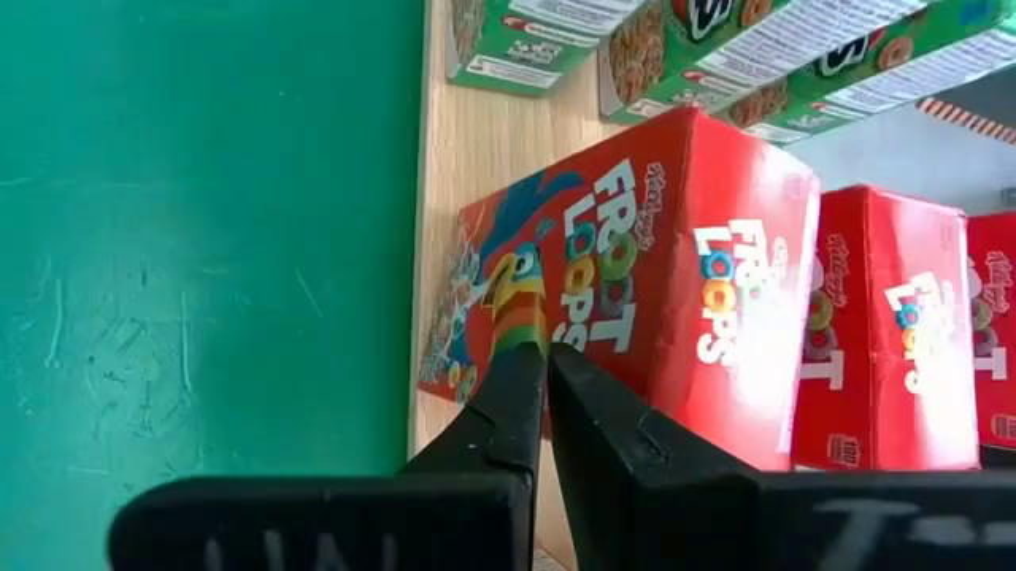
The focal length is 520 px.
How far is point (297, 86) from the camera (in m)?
0.224
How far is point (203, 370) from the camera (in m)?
0.202
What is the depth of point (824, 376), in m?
0.130
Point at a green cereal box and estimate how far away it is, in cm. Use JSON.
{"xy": [696, 49], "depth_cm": 18.0}
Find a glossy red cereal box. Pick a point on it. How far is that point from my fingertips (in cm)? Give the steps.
Where the fingertips would meet: at (556, 371), depth: about 10.9 cm
Glossy red cereal box: at (992, 229), depth: about 16.1 cm
Ahead = object depth - fingertip depth = 16.1 - 10.9 = 5.2 cm
Right of the fingertips: about 14.2 cm
Down from the fingertips: about -3.5 cm
Total distance = sqrt(ahead^2 + right^2 + down^2) = sqrt(5.2^2 + 14.2^2 + (-3.5)^2) = 15.5 cm
